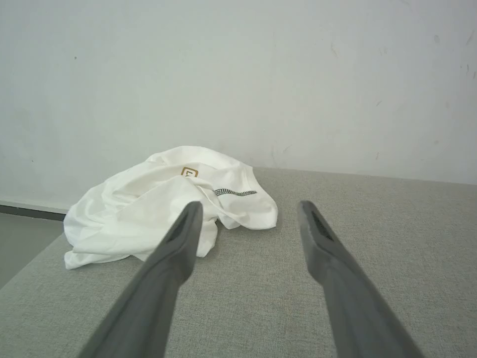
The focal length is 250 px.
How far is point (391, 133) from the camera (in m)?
0.573
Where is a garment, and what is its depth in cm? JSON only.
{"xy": [119, 219], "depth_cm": 28.5}
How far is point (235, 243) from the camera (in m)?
0.305
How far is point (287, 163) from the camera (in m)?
0.661
